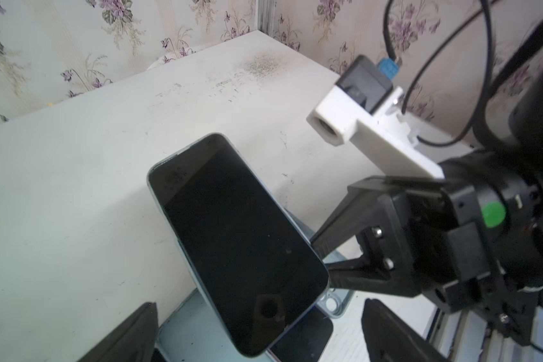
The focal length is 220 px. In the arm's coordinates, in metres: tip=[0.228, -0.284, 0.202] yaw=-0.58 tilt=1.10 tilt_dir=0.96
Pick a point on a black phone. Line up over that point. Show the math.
Black phone: at (257, 267)
Where the gripper would land: (257, 327)
Gap right in the image ≈ 0.000 m
Gap up in the image ≈ 0.031 m
Image right, in the arm's axes = (cos(yaw), sin(yaw)) = (cos(-0.58), sin(-0.58)) = (0.836, -0.548)
Image up, in the arm's axes = (-sin(yaw), cos(yaw)) = (0.548, 0.836)
Move = gap right * image right + gap up * image up = 0.000 * (0.836, -0.548) + 0.031 * (0.548, 0.836) = (0.017, 0.026) m
Goal = tip + move = (0.228, -0.284) + (0.017, 0.026) = (0.245, -0.258) m
Length of the move = sqrt(0.017^2 + 0.026^2) = 0.031 m
Already lined up (within 0.02 m)? 0.031 >= 0.02, so no
